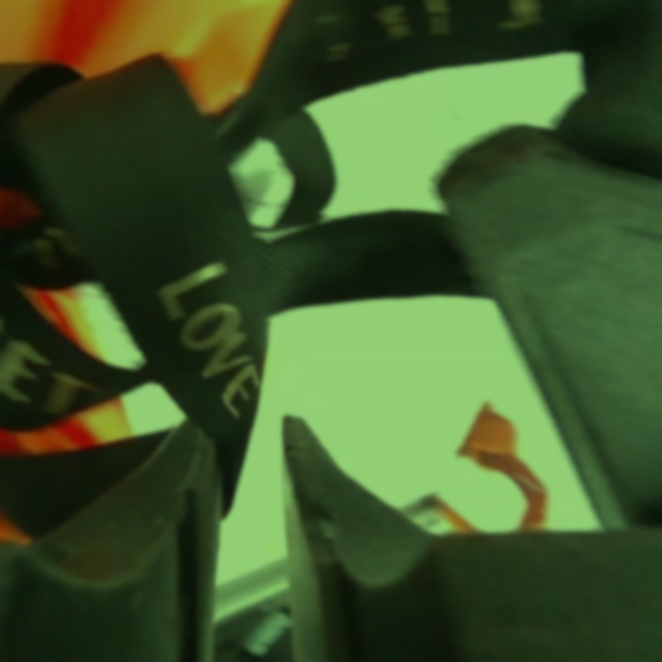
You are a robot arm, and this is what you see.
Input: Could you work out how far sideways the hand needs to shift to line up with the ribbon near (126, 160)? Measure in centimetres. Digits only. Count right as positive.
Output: -1.8
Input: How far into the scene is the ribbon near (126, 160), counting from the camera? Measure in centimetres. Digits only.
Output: 9.8
